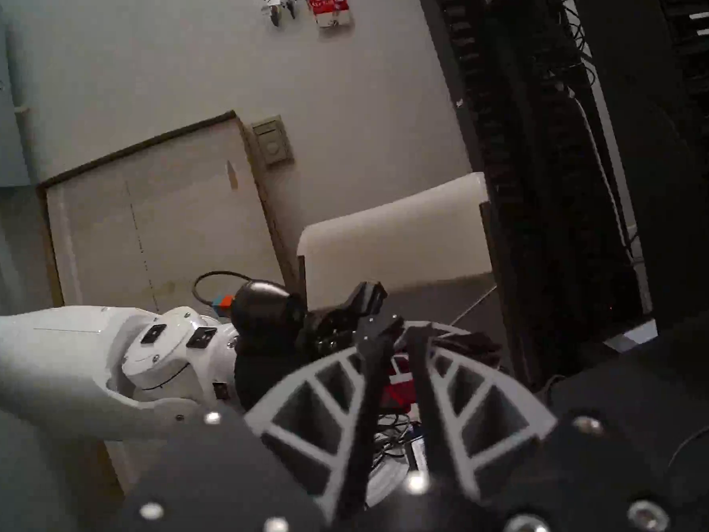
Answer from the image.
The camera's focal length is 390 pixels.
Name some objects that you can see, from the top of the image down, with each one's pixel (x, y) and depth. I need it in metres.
beige wall switch: [270, 135], 1.059 m
wooden board: [136, 228], 0.950 m

